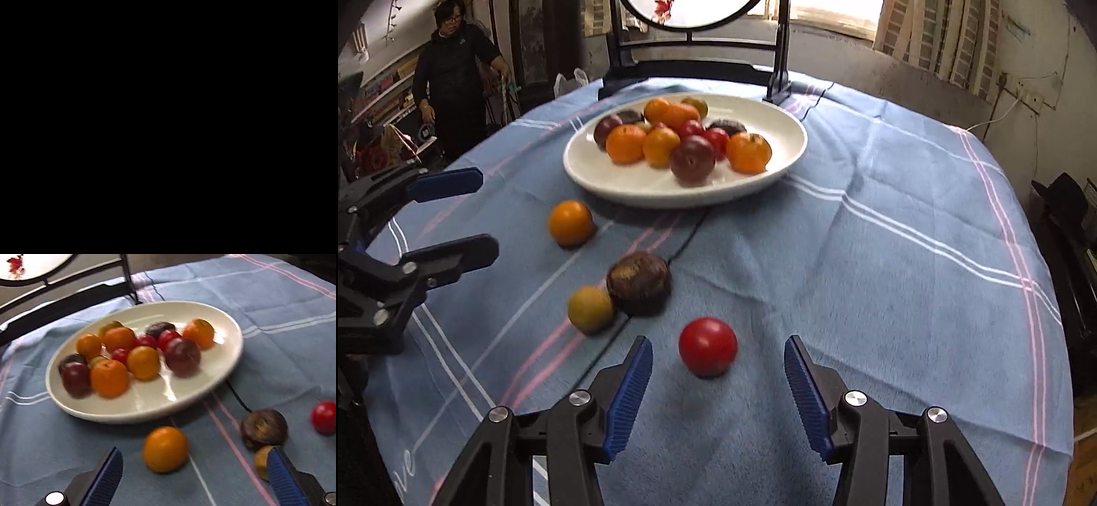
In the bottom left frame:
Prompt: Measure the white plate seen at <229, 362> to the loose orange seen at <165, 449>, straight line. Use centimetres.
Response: Best guess: 11.7 centimetres.

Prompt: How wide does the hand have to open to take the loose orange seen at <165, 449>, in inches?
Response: 1.5 inches, roughly.

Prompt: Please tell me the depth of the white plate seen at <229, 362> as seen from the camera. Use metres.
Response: Somewhere near 0.250 metres.

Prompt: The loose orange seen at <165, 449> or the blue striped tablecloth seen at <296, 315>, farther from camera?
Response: That's the blue striped tablecloth.

